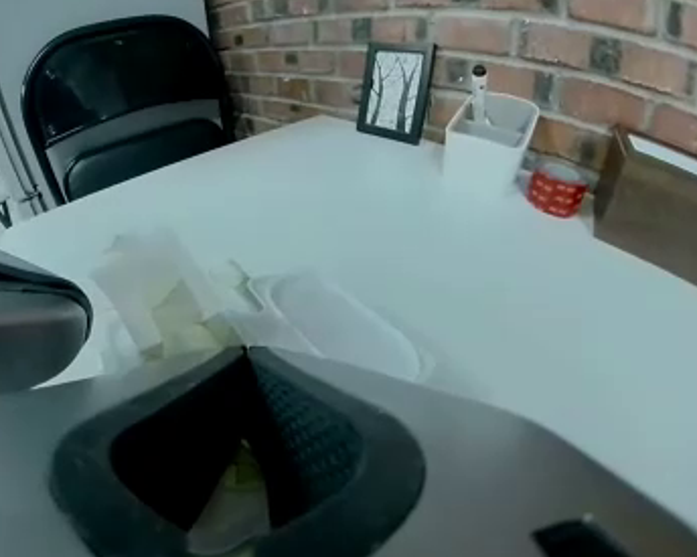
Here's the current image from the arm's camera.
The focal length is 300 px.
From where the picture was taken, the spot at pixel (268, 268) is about 25 cm away.
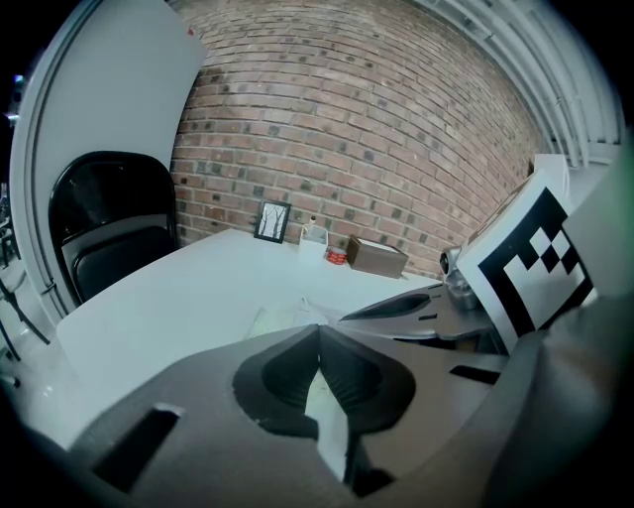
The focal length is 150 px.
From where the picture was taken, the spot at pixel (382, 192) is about 54 cm away.
